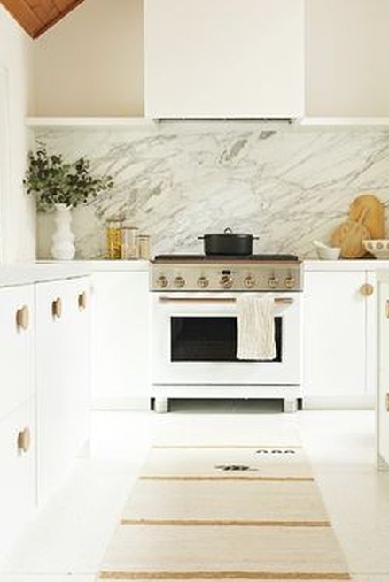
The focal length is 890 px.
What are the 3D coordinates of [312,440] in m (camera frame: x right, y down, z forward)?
(0.51, 0.65, 3.79)

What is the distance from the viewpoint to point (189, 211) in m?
5.13

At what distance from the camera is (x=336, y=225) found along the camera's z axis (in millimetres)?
5099

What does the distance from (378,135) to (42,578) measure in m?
3.58

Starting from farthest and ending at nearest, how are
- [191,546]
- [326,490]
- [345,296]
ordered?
[345,296], [326,490], [191,546]

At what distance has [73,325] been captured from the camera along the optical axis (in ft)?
10.2

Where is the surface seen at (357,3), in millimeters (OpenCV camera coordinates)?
(943, -1664, 5082)

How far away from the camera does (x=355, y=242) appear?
5.02 meters

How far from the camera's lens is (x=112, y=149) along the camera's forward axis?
5.14 metres

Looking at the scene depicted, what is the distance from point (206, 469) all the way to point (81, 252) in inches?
87.3

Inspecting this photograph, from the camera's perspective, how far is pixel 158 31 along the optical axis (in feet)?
15.0

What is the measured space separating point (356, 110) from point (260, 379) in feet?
5.65

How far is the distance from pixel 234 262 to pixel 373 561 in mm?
2422

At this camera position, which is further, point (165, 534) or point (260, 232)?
point (260, 232)

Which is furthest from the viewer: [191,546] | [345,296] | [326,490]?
[345,296]

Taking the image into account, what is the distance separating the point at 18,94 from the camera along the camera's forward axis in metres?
4.76

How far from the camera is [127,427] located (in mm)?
4164

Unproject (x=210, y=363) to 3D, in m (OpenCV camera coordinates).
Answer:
(0.08, 0.37, 4.53)

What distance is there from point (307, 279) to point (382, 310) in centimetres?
137

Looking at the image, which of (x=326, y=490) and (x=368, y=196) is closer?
(x=326, y=490)

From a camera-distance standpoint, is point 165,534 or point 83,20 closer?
point 165,534

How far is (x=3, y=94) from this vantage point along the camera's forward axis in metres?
4.52

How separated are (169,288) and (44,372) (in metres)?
1.97
